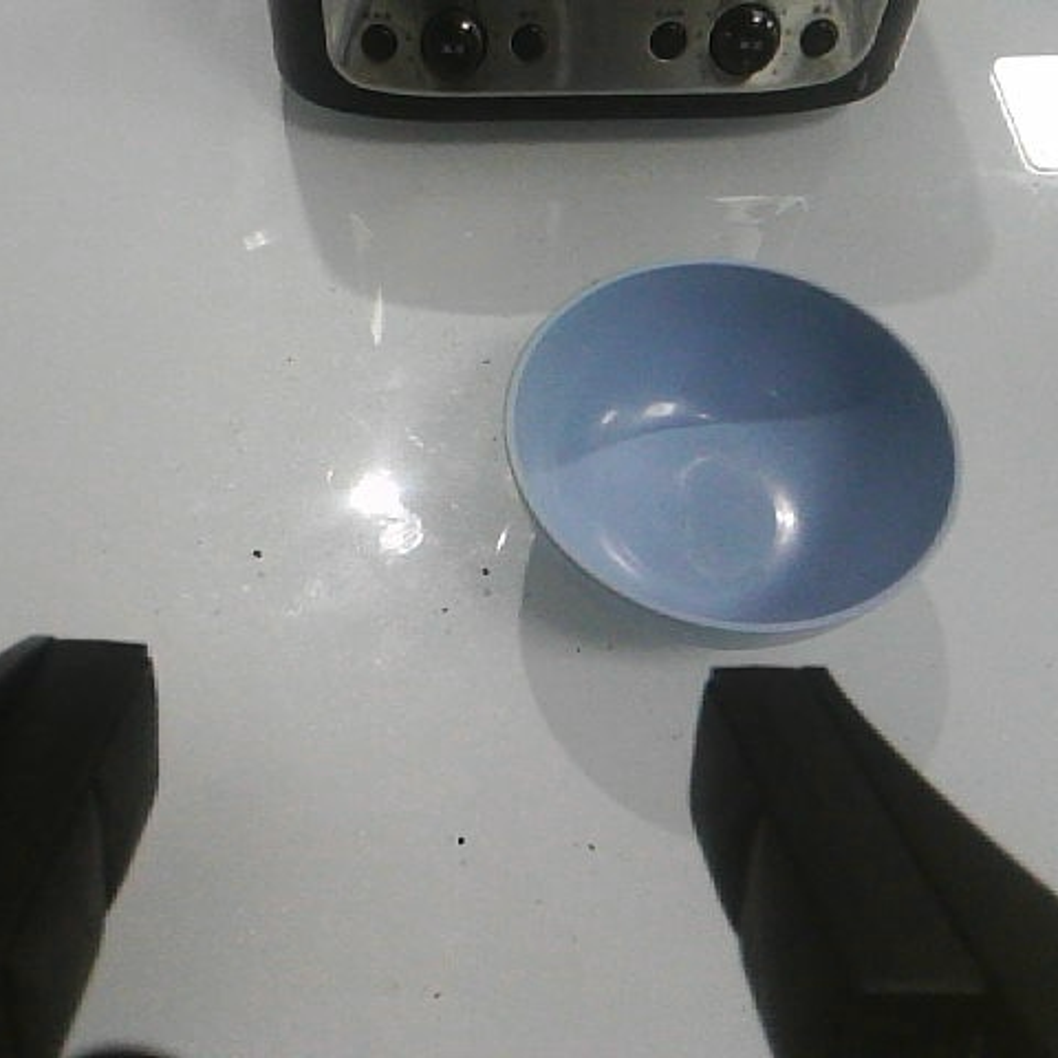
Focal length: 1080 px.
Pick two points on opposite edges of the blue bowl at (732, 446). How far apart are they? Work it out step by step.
Actual size ≈ 13.2 cm
Opposite edges: (528, 346), (930, 547)
Apparent size = sqrt((930 - 528)^2 + (547 - 346)^2) = 449 px
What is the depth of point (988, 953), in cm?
7.3
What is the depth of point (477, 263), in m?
0.435
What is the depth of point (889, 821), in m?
0.086
